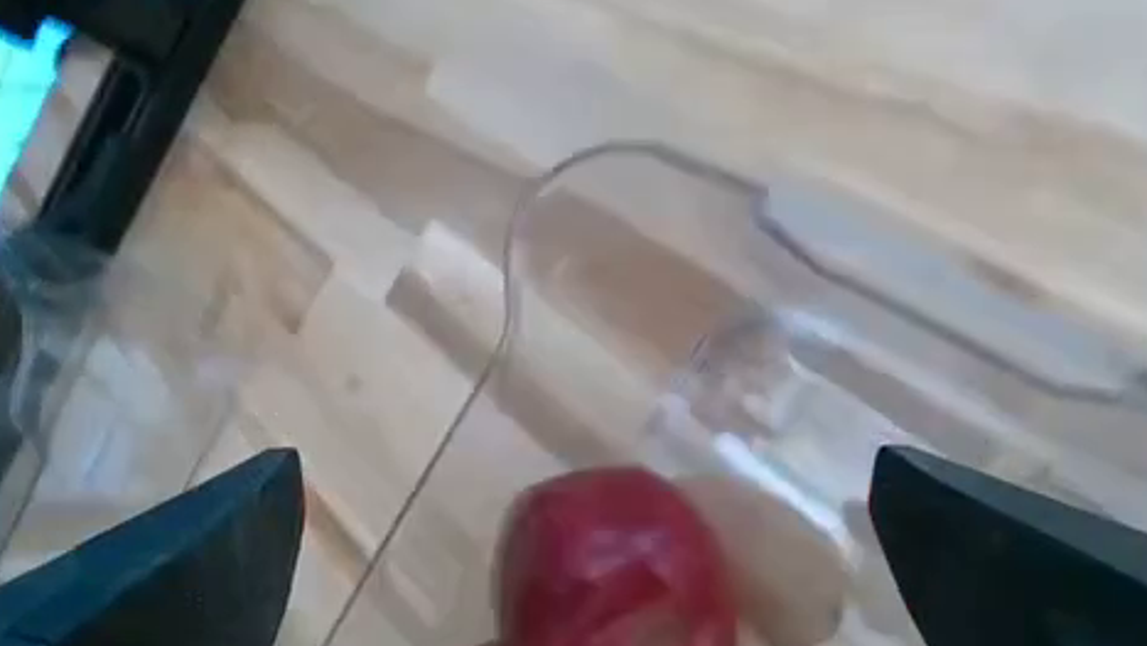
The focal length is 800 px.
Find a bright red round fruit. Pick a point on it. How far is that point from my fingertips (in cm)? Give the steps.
Where the fingertips would meet: pixel (606, 485), depth ≈ 10.9 cm
Bright red round fruit: pixel (615, 590), depth ≈ 18.8 cm
Ahead = object depth − fingertip depth = 18.8 − 10.9 = 7.9 cm
Right of the fingertips ≈ 1.0 cm
Down from the fingertips ≈ 3.8 cm
Total distance = √(ahead² + right² + down²) = √(7.9² + 1.0² + 3.8²) = 8.8 cm
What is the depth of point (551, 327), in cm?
30.9
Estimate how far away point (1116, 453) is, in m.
0.20
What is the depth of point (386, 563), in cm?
33.4
